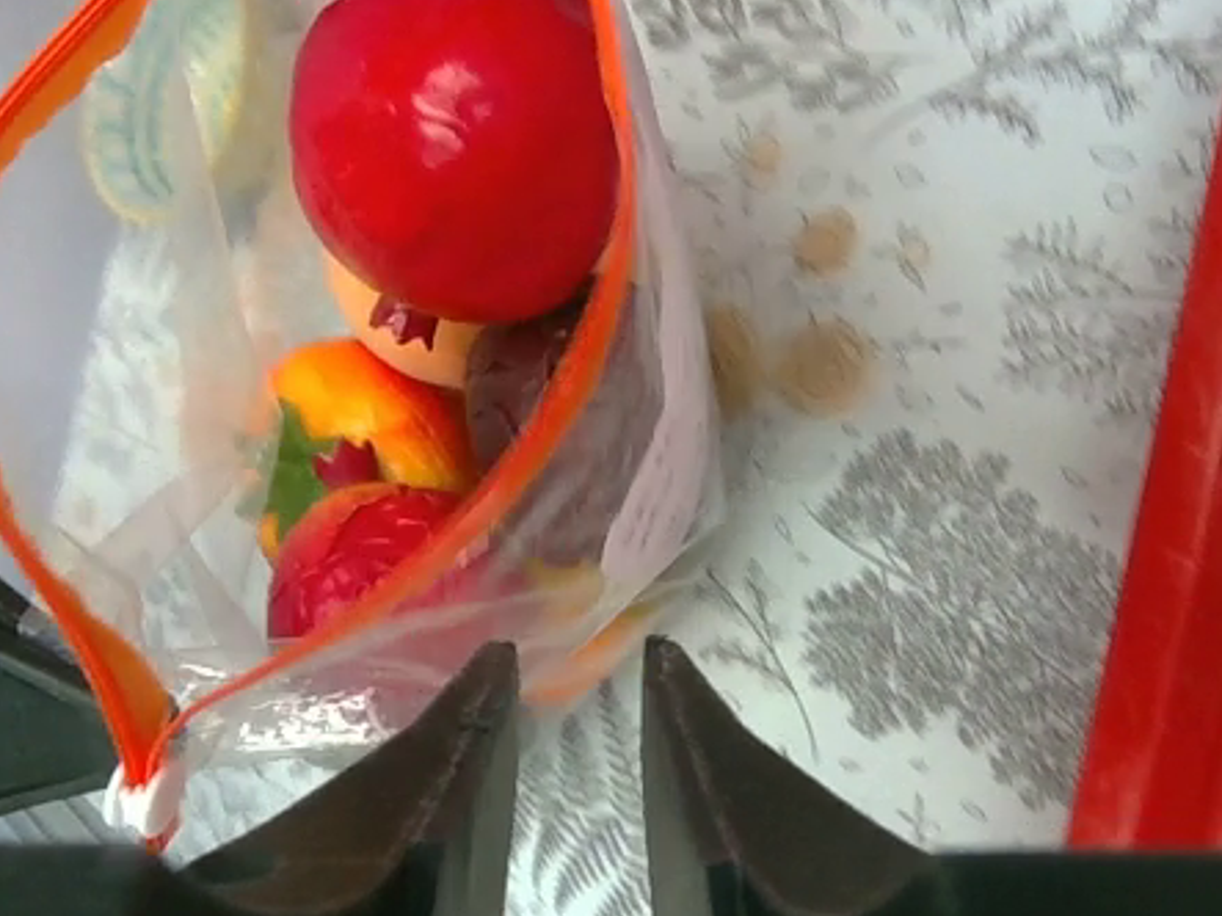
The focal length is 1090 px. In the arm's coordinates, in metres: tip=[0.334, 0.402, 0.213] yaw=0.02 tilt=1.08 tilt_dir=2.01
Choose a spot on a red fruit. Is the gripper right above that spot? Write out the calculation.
Red fruit: pixel (451, 125)
Spot straight below the gripper: (1004, 628)
Gap right in the picture ≈ -0.060 m
Gap up in the picture ≈ 0.103 m
Picture right, in the arm's axes = (cos(yaw), sin(yaw)) = (cos(0.02), sin(0.02)) = (1.000, 0.020)
Picture up, in the arm's axes = (-sin(yaw), cos(yaw)) = (-0.020, 1.000)
Move = gap right × picture right + gap up × picture up = -0.060 × (1.000, 0.020) + 0.103 × (-0.020, 1.000) = (-0.062, 0.102) m
Goal = tip + move = (0.334, 0.402) + (-0.062, 0.102) = (0.272, 0.504) m
Distance to move = √((-0.062)² + 0.102²) = 0.119 m
Lined up (within 0.02 m)? 0.119 ≥ 0.02, so no
